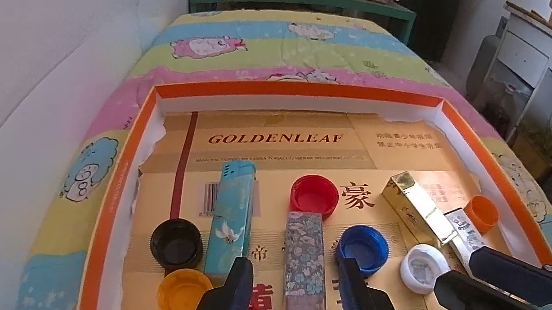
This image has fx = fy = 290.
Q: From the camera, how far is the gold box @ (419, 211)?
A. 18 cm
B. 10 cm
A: A
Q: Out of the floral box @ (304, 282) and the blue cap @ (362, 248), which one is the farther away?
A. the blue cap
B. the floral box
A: A
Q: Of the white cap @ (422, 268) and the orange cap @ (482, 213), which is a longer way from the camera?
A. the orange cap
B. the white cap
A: A
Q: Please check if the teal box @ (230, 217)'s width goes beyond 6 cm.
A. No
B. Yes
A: A
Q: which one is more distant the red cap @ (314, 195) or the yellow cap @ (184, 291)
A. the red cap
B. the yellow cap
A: A
